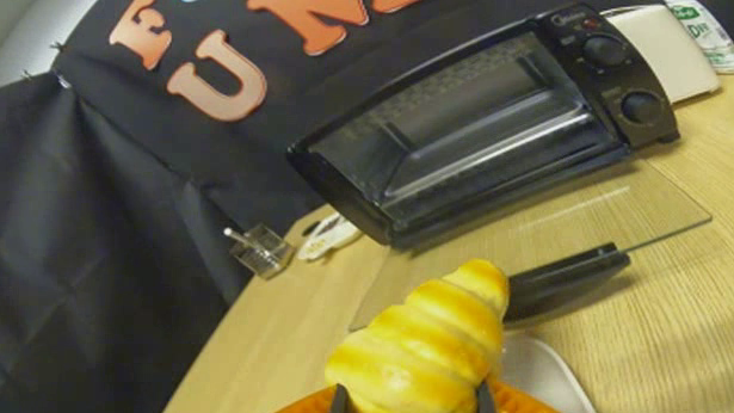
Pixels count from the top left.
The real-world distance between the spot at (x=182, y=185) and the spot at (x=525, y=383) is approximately 125.3 centimetres.
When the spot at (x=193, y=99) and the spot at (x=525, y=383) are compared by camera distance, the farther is the spot at (x=193, y=99).
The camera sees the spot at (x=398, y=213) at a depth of 46.2 centimetres.
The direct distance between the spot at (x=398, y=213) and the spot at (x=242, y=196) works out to 89.8 centimetres.
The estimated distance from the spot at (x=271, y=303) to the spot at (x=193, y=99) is 75.2 centimetres.
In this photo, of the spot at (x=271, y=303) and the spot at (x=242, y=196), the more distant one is the spot at (x=242, y=196).
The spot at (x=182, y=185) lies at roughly 121.1 centimetres from the camera.
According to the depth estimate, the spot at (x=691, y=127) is 31.7 centimetres from the camera.
